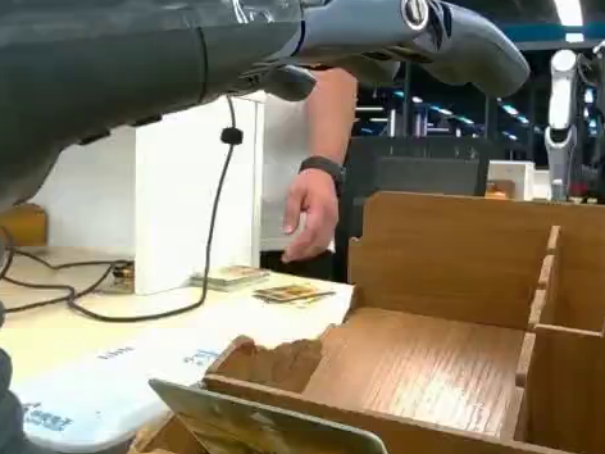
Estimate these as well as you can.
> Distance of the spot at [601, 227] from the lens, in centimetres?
around 23.3 cm
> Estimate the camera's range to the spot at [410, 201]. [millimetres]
around 265 mm
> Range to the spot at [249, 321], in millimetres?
around 534 mm
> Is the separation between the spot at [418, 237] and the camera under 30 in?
yes
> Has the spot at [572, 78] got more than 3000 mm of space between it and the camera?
no
